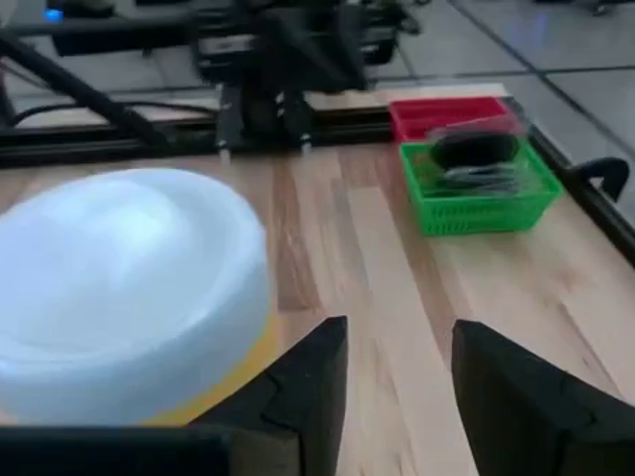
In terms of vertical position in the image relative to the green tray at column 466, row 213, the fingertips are further down.
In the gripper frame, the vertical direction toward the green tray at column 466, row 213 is down.
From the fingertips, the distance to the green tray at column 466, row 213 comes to 38.4 cm.
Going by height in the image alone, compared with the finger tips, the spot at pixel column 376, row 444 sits lower.
